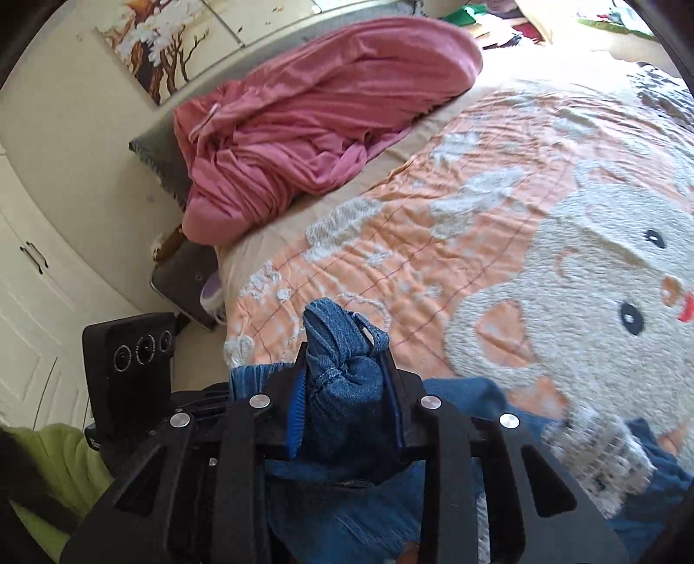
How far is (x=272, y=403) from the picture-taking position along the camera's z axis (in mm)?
78

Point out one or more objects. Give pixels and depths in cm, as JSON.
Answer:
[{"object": "pink blanket", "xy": [312, 126], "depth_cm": 54.3}, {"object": "waistband", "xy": [343, 347], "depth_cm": 12.5}]

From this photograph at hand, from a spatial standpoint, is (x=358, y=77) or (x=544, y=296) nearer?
(x=544, y=296)

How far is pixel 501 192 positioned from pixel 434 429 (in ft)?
1.03

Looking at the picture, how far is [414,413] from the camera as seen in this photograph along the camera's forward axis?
77 mm

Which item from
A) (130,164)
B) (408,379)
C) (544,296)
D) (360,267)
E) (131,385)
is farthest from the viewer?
(130,164)

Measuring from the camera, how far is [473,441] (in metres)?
0.06

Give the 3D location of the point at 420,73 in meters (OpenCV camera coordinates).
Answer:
(0.196, -0.546, 0.506)

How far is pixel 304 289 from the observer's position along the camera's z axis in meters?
0.35

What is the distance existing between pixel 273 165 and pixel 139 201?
1253 mm

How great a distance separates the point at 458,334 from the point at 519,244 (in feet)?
0.38

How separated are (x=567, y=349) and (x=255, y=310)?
370 millimetres

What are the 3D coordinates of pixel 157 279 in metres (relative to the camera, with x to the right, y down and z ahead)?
(-0.975, -0.033, 1.137)

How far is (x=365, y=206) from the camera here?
16.36 inches

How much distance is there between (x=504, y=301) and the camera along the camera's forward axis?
0.20 metres

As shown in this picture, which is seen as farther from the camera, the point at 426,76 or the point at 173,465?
the point at 426,76

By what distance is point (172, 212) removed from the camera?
130.3 cm

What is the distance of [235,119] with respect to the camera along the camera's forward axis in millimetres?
540
